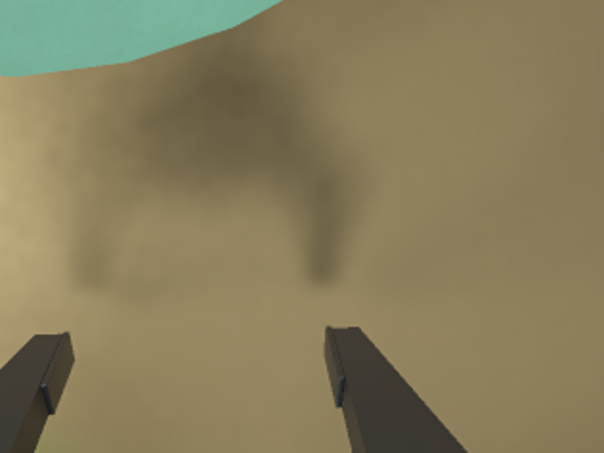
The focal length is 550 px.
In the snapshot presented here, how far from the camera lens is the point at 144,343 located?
14.7 centimetres

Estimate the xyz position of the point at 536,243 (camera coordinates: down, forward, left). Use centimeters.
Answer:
(0.5, 14.6, -5.9)

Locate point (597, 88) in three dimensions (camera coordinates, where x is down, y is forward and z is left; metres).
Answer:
(-0.030, 0.128, -0.063)

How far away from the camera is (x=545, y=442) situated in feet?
0.602

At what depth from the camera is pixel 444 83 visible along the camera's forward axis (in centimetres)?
12.3

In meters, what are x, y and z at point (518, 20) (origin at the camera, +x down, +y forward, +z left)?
(-0.042, 0.118, -0.044)

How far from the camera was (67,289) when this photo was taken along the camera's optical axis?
136 millimetres

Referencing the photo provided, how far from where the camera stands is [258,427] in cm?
16.7

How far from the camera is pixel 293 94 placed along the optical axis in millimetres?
120

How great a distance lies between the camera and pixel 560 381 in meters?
0.171

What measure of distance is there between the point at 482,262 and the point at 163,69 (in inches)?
3.64

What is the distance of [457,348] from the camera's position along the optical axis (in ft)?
0.525

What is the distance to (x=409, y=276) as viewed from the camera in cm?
14.6
